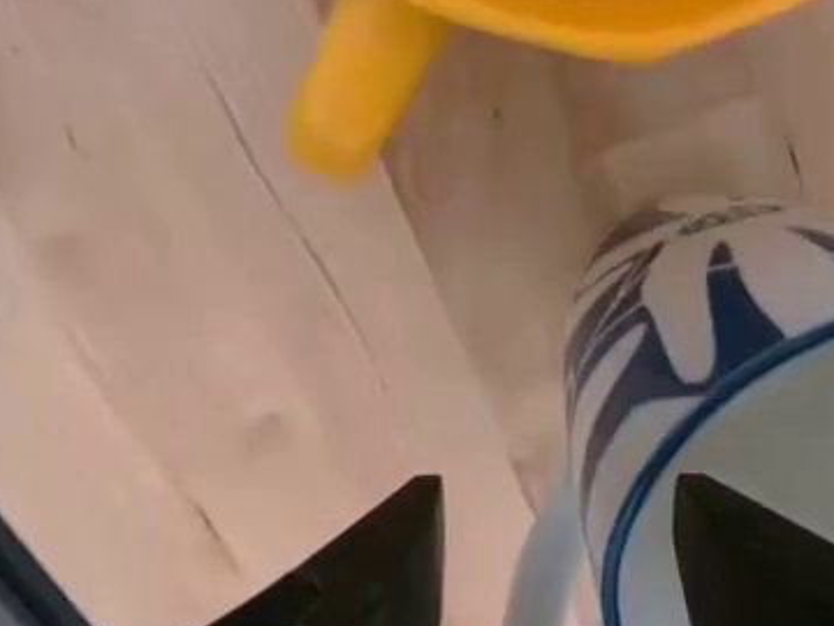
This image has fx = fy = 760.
> If the yellow mug and the handle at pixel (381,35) were accidentally swapped, on which side of the handle would the yellow mug then be, right or left?
left
> Suppose someone exchanges the positions of the yellow mug and the handle; where would the yellow mug sit relative to the handle in the photo, right or left?
left
